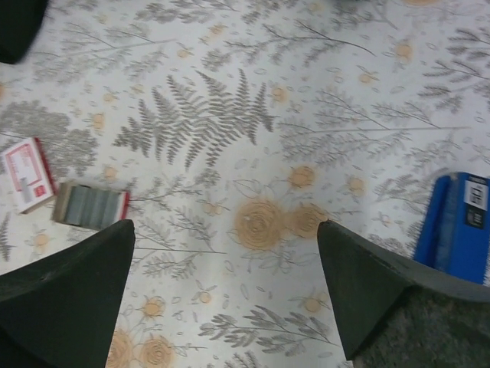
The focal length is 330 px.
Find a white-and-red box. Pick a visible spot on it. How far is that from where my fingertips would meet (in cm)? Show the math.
Where the fingertips would meet: at (225, 228), depth ≈ 14.9 cm
White-and-red box: at (22, 157), depth ≈ 32.8 cm
Forward = object depth - fingertip depth = 32.8 - 14.9 = 17.9 cm
Right of the fingertips ≈ -20.4 cm
Down from the fingertips ≈ -4.9 cm
Distance = √(forward² + right² + down²) = √(17.9² + (-20.4)² + (-4.9)²) = 27.6 cm
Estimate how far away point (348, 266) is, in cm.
11.4
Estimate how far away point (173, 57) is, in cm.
33.4
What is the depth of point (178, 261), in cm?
29.3
